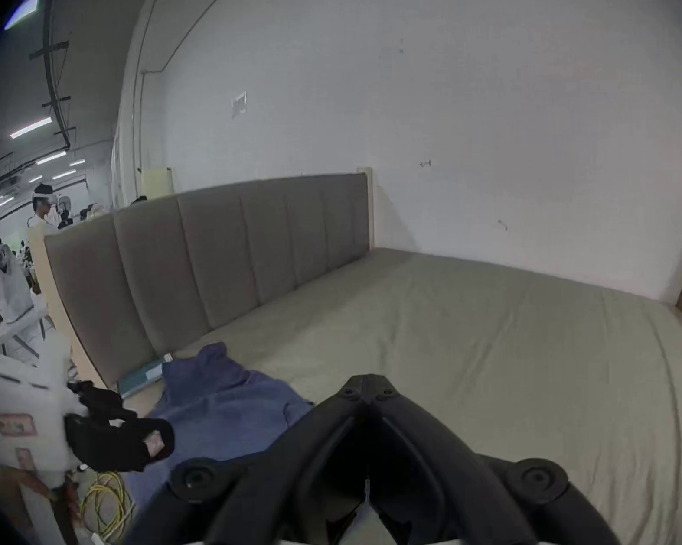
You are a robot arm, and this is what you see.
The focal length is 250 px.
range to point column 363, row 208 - 104.7 cm.
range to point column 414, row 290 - 70.2 cm.
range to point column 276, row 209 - 68.4 cm.
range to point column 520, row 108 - 58.7 cm.
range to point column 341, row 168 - 115.8 cm.
